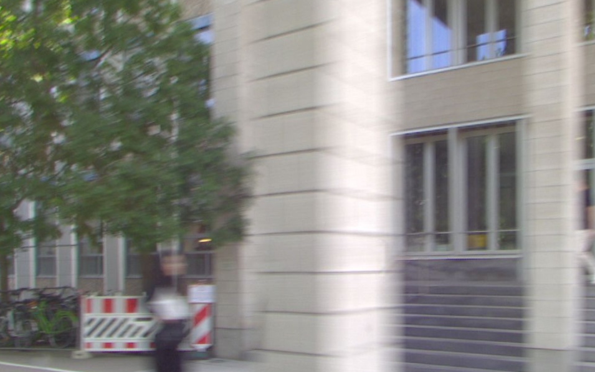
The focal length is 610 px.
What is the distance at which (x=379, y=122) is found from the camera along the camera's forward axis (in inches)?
138

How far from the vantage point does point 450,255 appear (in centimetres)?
1393

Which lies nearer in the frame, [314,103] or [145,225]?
[314,103]

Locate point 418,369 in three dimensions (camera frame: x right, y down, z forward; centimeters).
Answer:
(172, 248, 834)

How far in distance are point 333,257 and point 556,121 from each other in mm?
5666

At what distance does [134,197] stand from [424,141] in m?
7.42

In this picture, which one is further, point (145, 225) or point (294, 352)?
point (145, 225)

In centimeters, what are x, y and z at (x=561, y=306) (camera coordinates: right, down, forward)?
(332, 144, 733)

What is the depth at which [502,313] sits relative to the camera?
9.33 metres

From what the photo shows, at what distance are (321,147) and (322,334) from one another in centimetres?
91

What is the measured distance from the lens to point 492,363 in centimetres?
807

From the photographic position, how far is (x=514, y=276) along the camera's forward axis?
1297 cm

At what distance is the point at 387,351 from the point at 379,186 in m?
0.91

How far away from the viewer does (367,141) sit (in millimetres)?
3375

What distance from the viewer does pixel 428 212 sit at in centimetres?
1484

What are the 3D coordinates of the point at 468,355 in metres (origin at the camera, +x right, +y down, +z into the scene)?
(2.50, 2.35, 8.51)

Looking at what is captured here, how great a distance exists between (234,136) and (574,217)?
5552 millimetres

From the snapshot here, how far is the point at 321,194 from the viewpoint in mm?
3116

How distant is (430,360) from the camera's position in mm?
8618

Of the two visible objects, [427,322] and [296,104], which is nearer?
[296,104]

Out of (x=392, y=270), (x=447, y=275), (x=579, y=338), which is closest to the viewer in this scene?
(x=392, y=270)

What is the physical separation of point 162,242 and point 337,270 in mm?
6953

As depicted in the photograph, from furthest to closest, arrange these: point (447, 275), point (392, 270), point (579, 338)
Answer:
point (447, 275) > point (579, 338) > point (392, 270)
